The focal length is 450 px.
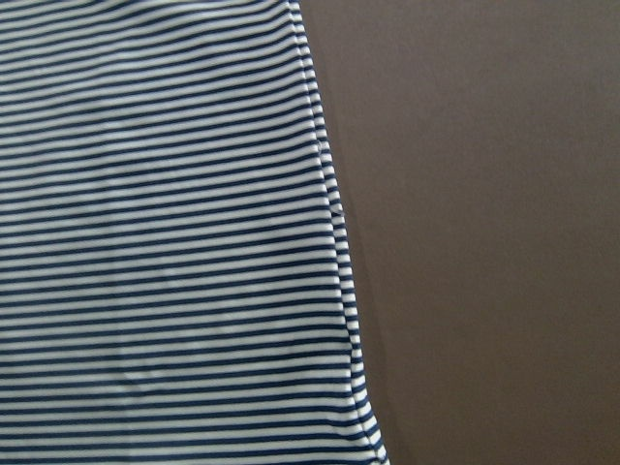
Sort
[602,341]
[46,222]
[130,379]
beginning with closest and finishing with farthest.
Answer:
[602,341]
[130,379]
[46,222]

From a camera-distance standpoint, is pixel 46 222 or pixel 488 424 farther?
pixel 46 222

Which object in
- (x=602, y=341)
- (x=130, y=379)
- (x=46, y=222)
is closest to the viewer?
(x=602, y=341)

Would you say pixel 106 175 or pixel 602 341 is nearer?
pixel 602 341

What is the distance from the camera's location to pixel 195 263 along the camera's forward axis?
0.226 meters

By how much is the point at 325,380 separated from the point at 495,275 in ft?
0.302

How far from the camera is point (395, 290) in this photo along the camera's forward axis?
0.213m

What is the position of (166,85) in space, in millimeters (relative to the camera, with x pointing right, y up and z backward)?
(-80, 80, -246)

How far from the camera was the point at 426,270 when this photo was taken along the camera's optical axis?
21.2 centimetres

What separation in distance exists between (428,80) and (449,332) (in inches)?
4.77

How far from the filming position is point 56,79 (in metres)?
0.256

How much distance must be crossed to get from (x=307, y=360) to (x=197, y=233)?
0.276 feet

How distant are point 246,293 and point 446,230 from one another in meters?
0.100

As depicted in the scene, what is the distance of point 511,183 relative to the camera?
0.210m

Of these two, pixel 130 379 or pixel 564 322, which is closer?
pixel 564 322

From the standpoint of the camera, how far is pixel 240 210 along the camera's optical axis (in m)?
0.224

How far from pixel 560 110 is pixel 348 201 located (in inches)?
4.22

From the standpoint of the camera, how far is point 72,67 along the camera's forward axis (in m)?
0.256

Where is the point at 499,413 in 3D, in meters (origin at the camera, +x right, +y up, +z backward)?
(0.085, -0.082, -0.202)

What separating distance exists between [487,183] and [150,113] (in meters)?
0.179

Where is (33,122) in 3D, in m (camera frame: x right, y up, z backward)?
(-0.158, 0.062, -0.254)

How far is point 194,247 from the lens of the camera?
0.747 feet

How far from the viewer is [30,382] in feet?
0.757
